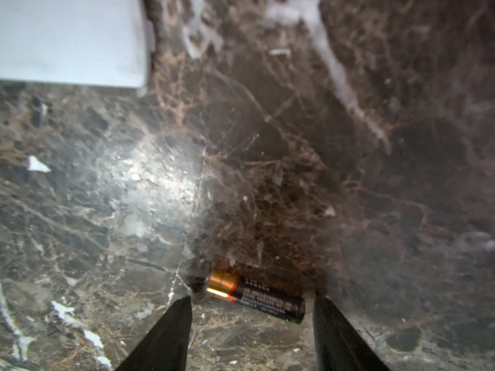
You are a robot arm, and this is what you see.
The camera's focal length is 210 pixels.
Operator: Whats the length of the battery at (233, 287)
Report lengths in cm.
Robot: 4.2 cm
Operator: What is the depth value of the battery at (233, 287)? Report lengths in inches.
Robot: 3.3 in
